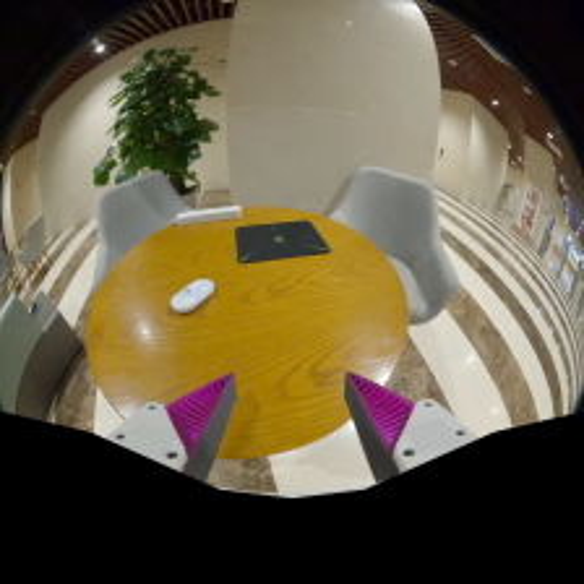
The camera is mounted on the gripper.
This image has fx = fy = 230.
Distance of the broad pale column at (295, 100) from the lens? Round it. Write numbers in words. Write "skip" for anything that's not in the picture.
Thirty-three inches
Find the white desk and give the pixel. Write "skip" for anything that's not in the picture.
skip
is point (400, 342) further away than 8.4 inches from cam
Yes
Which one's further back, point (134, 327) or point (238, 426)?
Point (134, 327)
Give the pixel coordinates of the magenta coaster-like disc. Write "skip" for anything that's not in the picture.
skip
